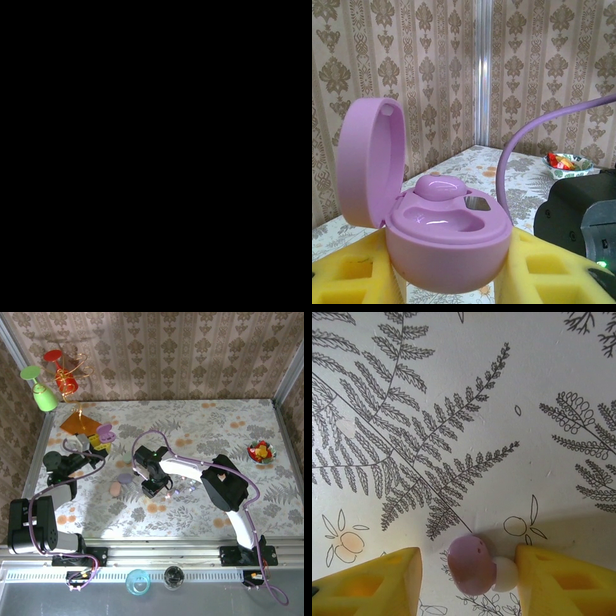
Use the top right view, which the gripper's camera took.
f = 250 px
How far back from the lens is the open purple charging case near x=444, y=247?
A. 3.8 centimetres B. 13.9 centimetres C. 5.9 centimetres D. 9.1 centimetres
C.
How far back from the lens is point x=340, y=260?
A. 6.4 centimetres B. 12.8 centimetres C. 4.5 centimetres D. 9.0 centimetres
A.
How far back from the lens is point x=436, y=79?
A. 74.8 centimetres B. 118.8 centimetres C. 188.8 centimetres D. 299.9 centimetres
A.
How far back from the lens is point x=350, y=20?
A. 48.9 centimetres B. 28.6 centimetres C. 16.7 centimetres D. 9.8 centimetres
A.
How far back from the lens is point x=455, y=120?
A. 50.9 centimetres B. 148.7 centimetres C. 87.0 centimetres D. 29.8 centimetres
C.
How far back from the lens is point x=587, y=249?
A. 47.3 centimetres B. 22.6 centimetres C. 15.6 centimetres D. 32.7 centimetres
C.
